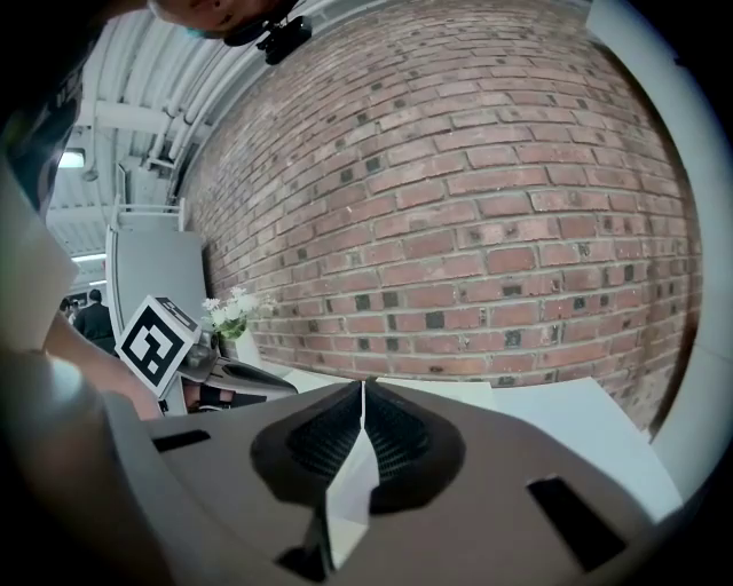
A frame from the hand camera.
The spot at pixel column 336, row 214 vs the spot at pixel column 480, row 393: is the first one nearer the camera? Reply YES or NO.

NO.

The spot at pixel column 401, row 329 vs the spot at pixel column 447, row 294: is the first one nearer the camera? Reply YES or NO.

NO.

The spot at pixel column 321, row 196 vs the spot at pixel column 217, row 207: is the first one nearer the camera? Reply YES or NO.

YES.

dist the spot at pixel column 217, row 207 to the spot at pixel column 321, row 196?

Approx. 0.82 m.

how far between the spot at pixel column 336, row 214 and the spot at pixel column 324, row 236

Approx. 0.07 m.

